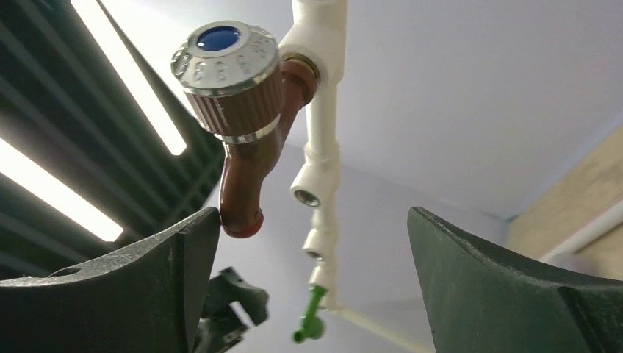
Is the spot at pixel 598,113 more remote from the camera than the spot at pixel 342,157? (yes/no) no
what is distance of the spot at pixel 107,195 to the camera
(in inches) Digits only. 77.7
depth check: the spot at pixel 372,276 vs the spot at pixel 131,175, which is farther spot at pixel 131,175
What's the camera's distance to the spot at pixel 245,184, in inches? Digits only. 5.4
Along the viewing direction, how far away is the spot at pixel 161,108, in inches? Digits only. 81.9
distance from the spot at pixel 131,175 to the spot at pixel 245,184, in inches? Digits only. 89.6
